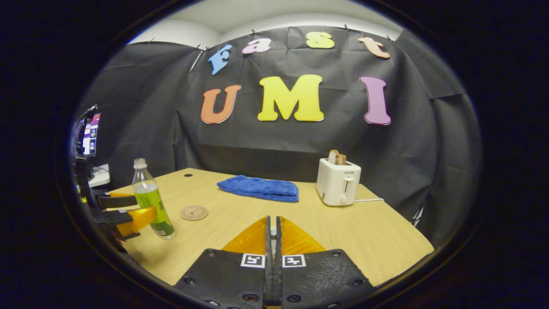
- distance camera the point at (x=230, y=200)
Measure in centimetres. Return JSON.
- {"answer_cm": 48}
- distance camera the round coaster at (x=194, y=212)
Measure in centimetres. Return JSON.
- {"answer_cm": 34}
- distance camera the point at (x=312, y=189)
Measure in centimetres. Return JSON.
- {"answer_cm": 63}
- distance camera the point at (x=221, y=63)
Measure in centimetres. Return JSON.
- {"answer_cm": 78}
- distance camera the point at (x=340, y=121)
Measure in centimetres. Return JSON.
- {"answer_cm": 60}
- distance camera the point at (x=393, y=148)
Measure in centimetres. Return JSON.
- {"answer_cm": 52}
